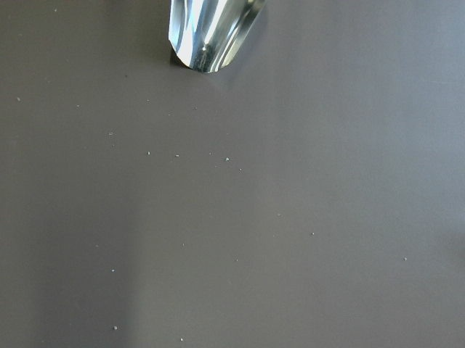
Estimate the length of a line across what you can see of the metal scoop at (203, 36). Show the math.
Real size ≈ 7.7 cm
Opposite edges: (168, 36), (245, 36)
Apparent size = 245 - 168 = 77 px
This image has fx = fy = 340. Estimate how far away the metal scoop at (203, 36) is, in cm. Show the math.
Distance from the camera = focal length · real size / apparent size = 340 · 7.7 / 77 = 34.0 cm
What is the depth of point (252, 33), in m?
0.364
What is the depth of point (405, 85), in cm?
38.1
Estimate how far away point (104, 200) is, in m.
0.336
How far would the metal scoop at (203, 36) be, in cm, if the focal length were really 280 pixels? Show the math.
Distance from the camera = focal length · real size / apparent size = 280 · 7.7 / 77 = 28.0 cm
